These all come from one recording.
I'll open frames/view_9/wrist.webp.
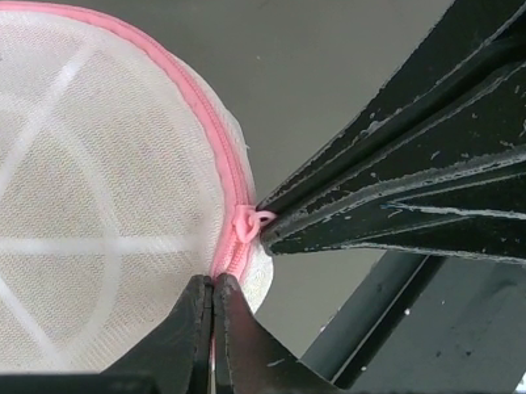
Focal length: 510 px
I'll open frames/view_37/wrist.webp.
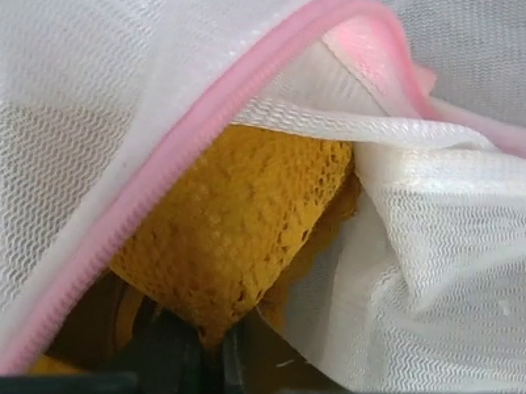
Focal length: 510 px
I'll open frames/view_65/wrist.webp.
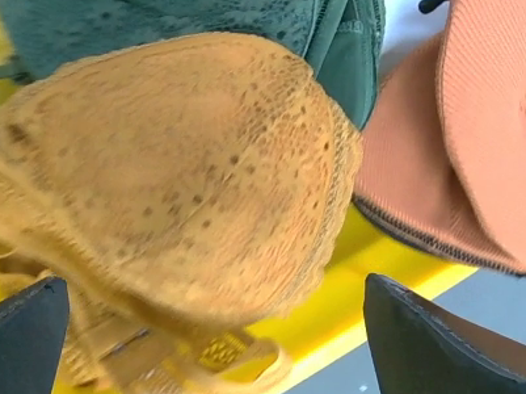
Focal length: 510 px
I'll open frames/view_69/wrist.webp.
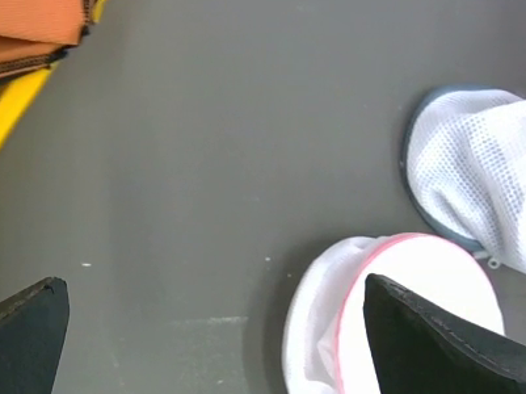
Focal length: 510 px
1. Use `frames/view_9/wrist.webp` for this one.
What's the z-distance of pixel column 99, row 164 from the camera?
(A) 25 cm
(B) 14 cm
(B) 14 cm
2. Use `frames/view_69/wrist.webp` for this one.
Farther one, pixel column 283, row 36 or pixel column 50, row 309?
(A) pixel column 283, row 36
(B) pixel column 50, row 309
(A) pixel column 283, row 36
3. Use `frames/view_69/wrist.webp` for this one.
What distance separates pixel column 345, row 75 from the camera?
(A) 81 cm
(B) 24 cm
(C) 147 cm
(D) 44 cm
(D) 44 cm
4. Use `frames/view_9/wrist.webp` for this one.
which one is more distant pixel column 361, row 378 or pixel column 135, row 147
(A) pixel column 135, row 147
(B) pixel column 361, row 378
(B) pixel column 361, row 378
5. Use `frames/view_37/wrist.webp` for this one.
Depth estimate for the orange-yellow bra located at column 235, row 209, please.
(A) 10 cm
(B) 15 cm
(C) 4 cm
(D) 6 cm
(A) 10 cm
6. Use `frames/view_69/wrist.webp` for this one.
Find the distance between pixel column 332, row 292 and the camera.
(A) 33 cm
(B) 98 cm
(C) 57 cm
(A) 33 cm
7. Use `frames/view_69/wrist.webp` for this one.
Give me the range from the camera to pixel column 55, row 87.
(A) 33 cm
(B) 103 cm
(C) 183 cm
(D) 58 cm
(A) 33 cm
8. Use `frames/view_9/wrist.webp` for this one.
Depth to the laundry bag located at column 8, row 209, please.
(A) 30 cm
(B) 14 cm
(B) 14 cm
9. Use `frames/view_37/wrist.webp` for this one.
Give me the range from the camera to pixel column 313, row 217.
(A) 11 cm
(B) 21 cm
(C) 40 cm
(A) 11 cm
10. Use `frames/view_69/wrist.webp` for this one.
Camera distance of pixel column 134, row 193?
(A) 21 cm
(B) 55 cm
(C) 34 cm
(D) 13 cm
(C) 34 cm
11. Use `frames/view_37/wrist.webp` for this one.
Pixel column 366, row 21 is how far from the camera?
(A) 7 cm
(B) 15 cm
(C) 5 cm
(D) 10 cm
(D) 10 cm
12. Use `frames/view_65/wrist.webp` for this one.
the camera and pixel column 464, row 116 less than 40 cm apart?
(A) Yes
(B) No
(A) Yes
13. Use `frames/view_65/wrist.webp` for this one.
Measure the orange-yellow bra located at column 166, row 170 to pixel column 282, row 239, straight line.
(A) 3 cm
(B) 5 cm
(B) 5 cm
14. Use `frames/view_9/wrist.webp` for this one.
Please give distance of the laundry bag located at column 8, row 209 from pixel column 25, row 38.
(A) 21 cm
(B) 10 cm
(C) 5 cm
(C) 5 cm
